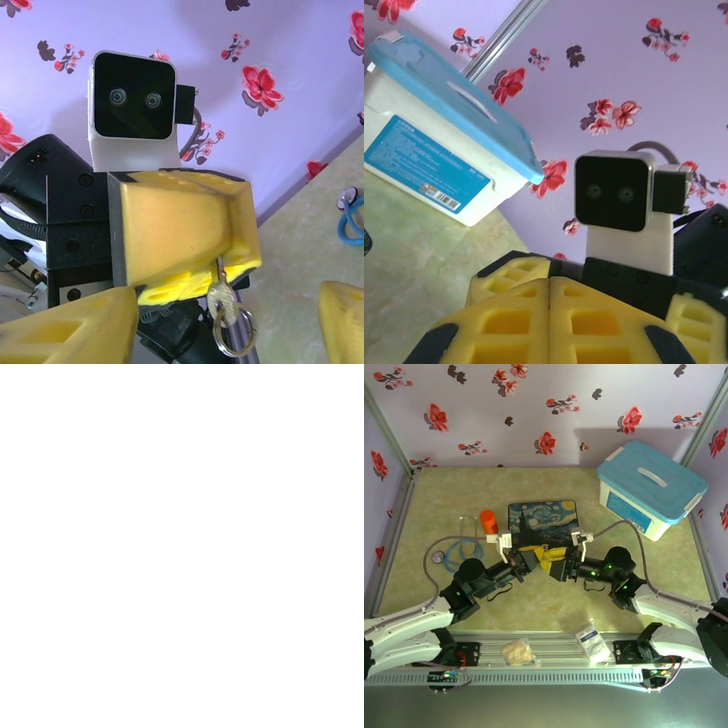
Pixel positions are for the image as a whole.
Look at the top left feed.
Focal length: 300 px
Question: Vertically, in the gripper's view, how far is the key located at x=222, y=292 from the jaws' center line in mm?
Answer: 5 mm up

Question: Sideways move to line up with the key located at x=222, y=292, please. Give it in mm.
Answer: 2 mm to the left

